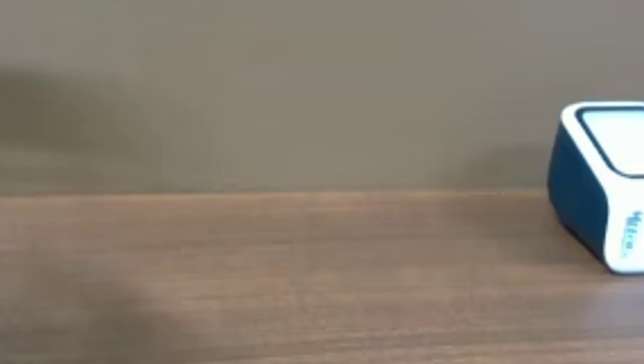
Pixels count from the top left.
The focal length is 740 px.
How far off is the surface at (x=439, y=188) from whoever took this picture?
Looking through the camera, the surface at (x=439, y=188) is about 66.1 cm away.
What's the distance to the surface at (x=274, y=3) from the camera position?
The camera sees the surface at (x=274, y=3) at a depth of 57.9 cm.
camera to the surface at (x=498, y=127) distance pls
From the viewpoint of this photo, the surface at (x=498, y=127) is 64.6 cm away.
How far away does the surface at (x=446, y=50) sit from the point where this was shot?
The distance from the camera to the surface at (x=446, y=50) is 61.3 cm.
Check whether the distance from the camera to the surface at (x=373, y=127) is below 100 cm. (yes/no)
yes
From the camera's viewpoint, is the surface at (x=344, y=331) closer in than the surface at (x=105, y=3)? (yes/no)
yes
